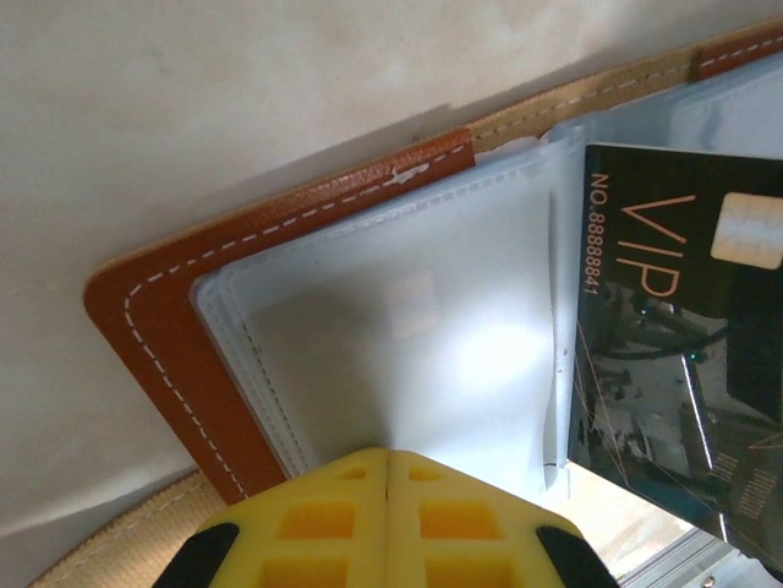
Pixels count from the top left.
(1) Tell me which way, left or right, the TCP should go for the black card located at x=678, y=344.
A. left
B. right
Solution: B
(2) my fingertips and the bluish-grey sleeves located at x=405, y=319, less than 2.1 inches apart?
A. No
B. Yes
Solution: B
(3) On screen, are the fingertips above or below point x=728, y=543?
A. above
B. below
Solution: A
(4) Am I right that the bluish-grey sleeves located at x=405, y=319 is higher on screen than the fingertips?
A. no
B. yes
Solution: B
